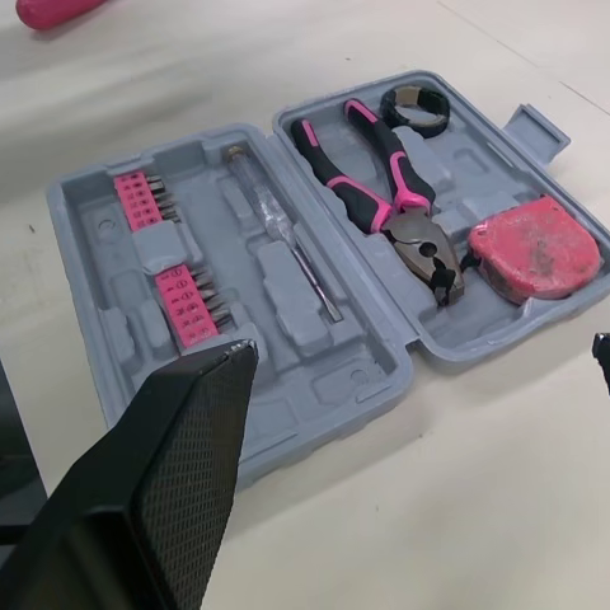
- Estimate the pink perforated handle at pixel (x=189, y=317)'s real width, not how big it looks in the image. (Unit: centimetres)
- It measures about 1.6 centimetres.
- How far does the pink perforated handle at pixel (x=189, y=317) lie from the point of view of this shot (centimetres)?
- Close to 22.6 centimetres.
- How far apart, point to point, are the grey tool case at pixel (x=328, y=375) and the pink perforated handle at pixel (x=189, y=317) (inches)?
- It's about 2.7 inches.
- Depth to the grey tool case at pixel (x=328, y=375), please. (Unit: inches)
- It's about 8.6 inches away.
